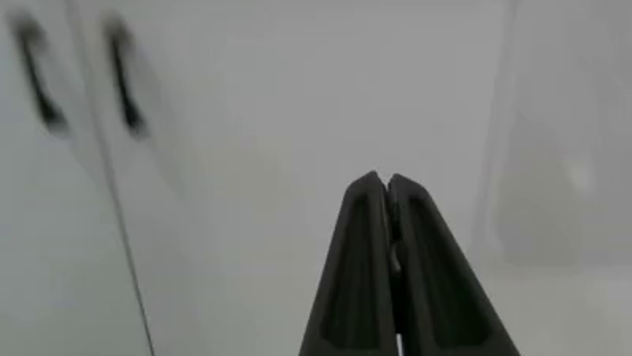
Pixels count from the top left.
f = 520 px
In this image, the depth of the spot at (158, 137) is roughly 52cm.
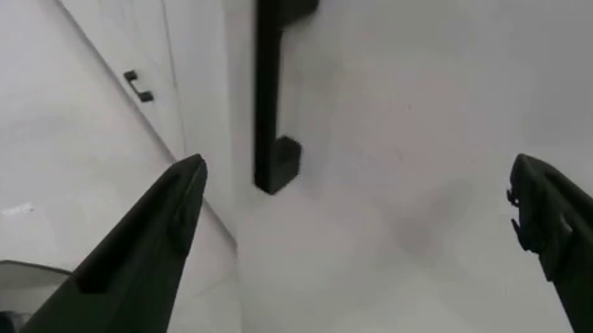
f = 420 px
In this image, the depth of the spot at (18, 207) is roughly 91cm.
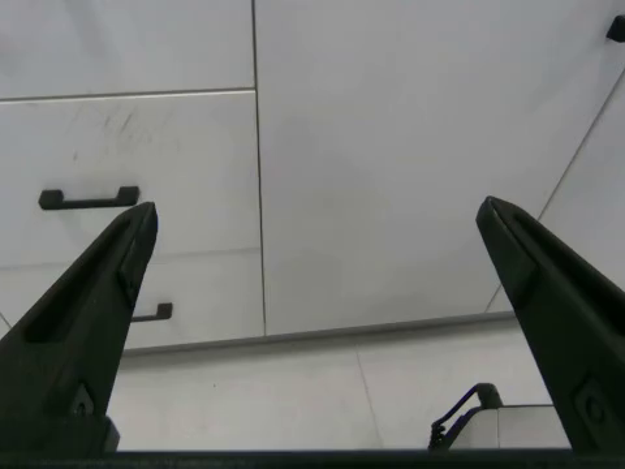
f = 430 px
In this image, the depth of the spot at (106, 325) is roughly 9cm.
